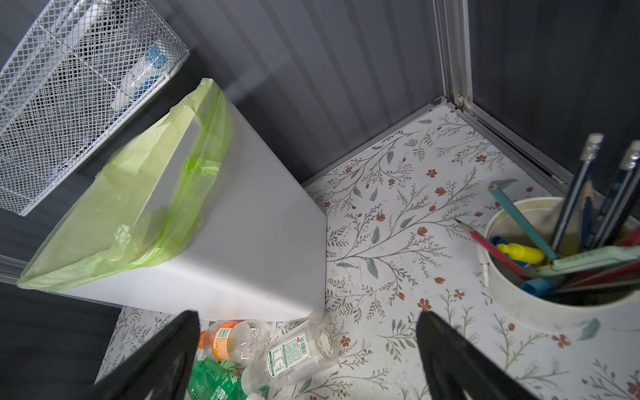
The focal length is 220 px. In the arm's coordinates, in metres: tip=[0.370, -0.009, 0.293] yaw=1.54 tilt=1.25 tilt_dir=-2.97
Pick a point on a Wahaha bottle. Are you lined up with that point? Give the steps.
Wahaha bottle: at (303, 353)
Spot straight below the gripper: (423, 375)
Offset right in the image ≈ -0.135 m
Offset up in the image ≈ 0.025 m
Image right, in the arm's axes = (cos(yaw), sin(yaw)) = (cos(1.54), sin(1.54)) = (0.031, 1.000)
Image up, in the arm's axes = (-sin(yaw), cos(yaw)) = (-1.000, 0.031)
Move = offset right × image right + offset up × image up = -0.135 × (0.031, 1.000) + 0.025 × (-1.000, 0.031) = (-0.029, -0.134) m
Goal = tip + move = (0.370, -0.009) + (-0.029, -0.134) = (0.341, -0.143) m
Length of the move = √((-0.029)² + (-0.134)²) = 0.137 m
Lined up (within 0.02 m)? 0.137 ≥ 0.02, so no
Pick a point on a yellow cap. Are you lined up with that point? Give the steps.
Yellow cap: at (521, 253)
Spot straight below the gripper: (423, 375)
Offset right in the image ≈ 0.131 m
Offset up in the image ≈ 0.077 m
Image right, in the arm's axes = (cos(yaw), sin(yaw)) = (cos(1.54), sin(1.54)) = (0.031, 1.000)
Image up, in the arm's axes = (-sin(yaw), cos(yaw)) = (-1.000, 0.031)
Move = offset right × image right + offset up × image up = 0.131 × (0.031, 1.000) + 0.077 × (-1.000, 0.031) = (-0.073, 0.133) m
Goal = tip + move = (0.370, -0.009) + (-0.073, 0.133) = (0.297, 0.124) m
Length of the move = √((-0.073)² + 0.133²) = 0.152 m
Lined up (within 0.02 m)? 0.152 ≥ 0.02, so no
